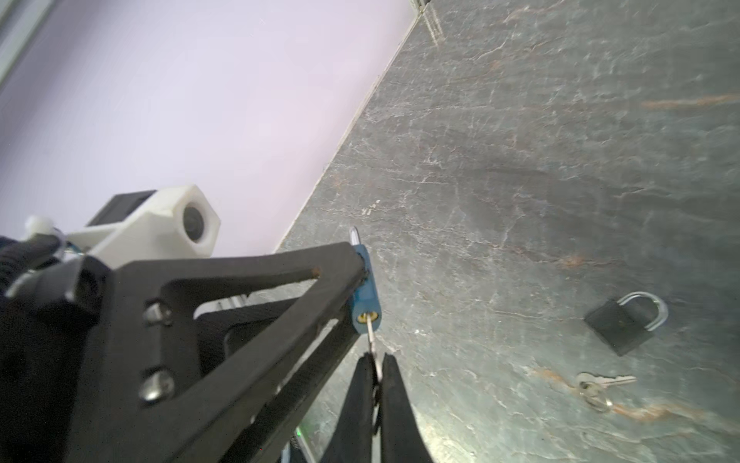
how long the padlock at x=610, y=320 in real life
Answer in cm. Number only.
5.5
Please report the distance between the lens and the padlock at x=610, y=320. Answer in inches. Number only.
8.4
